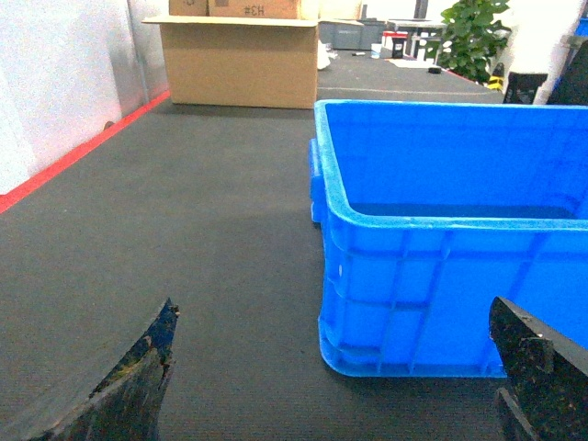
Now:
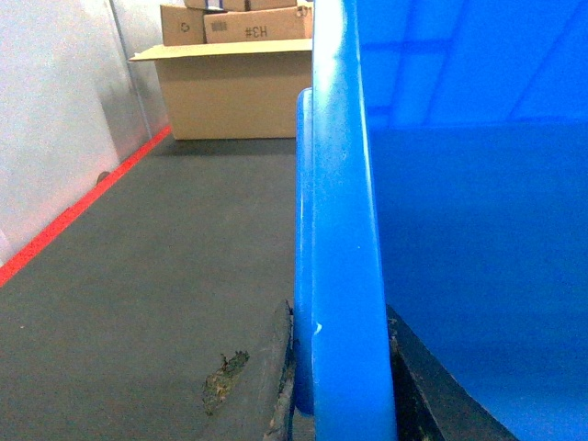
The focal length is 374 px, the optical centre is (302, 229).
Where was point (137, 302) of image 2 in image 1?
[161, 199]
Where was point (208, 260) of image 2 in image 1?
[216, 178]
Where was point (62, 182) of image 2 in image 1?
[77, 122]
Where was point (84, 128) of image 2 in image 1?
[97, 79]
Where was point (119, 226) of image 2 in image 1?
[134, 156]
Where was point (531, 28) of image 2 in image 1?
out of view
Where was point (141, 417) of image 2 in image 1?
[179, 256]
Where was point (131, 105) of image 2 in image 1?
[134, 69]
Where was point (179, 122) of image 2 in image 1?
[179, 86]
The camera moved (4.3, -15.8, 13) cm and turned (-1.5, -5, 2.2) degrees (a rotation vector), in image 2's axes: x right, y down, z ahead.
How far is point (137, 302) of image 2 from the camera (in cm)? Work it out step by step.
Match in image 1: (161, 199)
Lens distortion: small
Corrected for the turn = (161, 199) rotated by (1.5, 5, -2.2) degrees = (196, 195)
Shift in y = 195 - 302 = -107 px
Pixels from centre = 195 - 229 = -34 px
Depth = (focal length * move down - pixels from centre * move ahead) / shift = (374 * (-15.8) - (-34) * 13) / (-107) = (-5909.2 - (-442)) / (-107) = -5467.2 / (-107) = 51.1 cm
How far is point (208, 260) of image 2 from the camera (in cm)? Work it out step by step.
Match in image 1: (216, 178)
Lens distortion: small
Corrected for the turn = (216, 178) rotated by (1.5, 5, -2.2) degrees = (247, 172)
Shift in y = 172 - 260 = -88 px
Pixels from centre = 172 - 229 = -57 px
Depth = (focal length * move down - pixels from centre * move ahead) / shift = (374 * (-15.8) - (-57) * 13) / (-88) = (-5909.2 - (-741)) / (-88) = -5168.2 / (-88) = 58.7 cm
